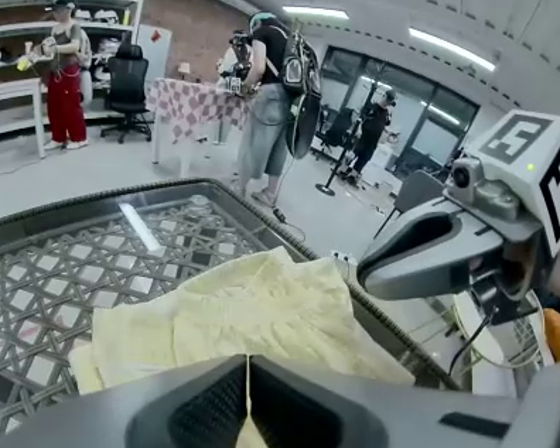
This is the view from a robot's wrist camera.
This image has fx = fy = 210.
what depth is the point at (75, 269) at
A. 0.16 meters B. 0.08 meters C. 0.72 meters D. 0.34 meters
A
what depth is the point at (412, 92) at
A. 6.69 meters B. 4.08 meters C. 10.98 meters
B
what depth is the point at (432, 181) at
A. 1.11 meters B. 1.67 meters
B
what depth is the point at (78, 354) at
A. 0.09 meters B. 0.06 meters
A
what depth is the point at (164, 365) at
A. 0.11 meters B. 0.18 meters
A
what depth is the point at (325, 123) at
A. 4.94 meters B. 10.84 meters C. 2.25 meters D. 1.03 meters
A
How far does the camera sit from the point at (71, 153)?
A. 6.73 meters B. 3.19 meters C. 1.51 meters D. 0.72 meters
C
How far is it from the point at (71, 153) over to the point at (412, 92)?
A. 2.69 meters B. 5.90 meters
B
